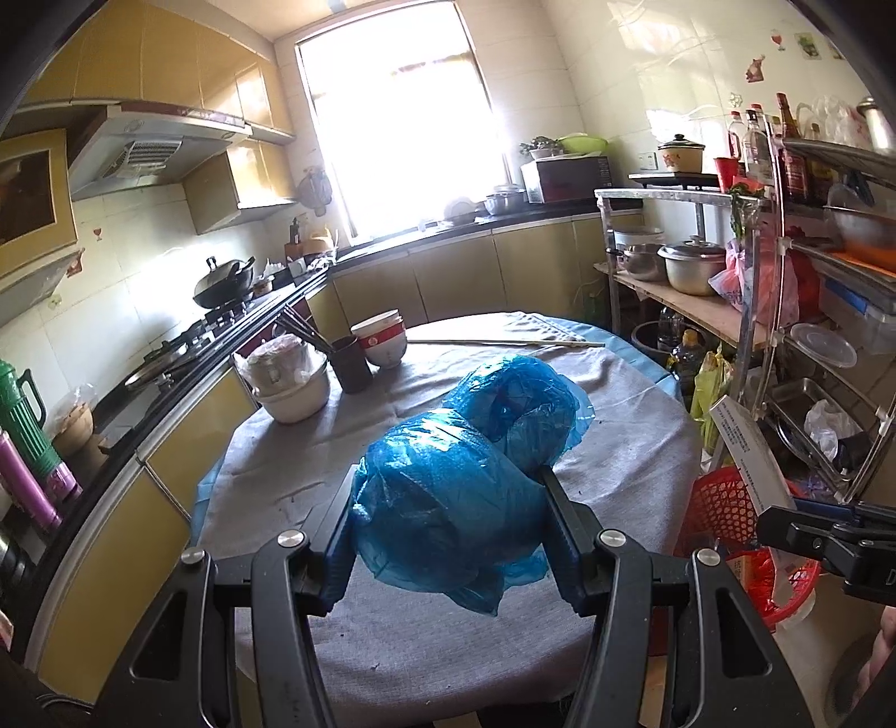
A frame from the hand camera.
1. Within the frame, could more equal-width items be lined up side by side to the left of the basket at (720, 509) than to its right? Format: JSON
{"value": "yes"}
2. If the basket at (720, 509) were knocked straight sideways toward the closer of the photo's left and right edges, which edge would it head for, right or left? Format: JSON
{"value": "right"}
